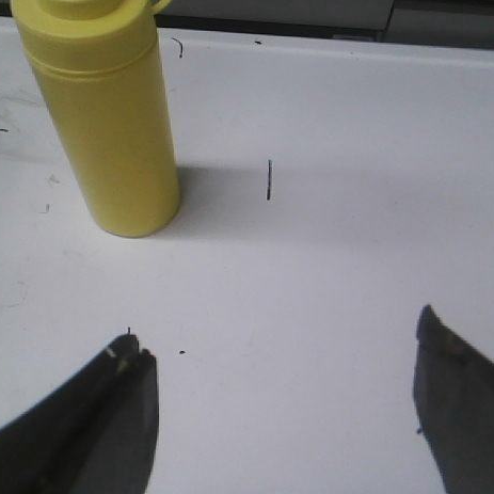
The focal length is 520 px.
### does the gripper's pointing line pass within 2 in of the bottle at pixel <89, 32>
No.

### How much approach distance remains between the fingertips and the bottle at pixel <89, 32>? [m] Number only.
0.142

